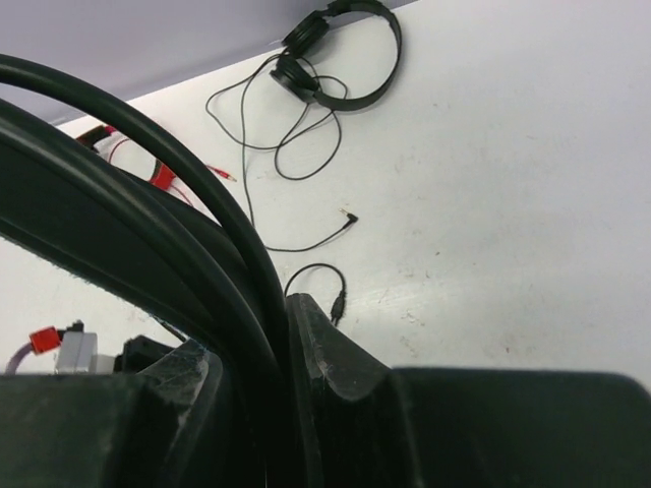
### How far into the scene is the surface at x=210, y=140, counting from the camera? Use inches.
Looks like 26.5 inches.

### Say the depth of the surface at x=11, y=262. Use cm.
The camera is 72.8 centimetres from the surface at x=11, y=262.

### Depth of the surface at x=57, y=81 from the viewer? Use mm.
Looks like 86 millimetres.

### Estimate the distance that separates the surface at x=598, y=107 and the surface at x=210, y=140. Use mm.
Somewhere around 513 millimetres.

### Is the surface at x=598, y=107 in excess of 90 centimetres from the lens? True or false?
false

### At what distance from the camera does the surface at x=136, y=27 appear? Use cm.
It's 60.1 centimetres away.

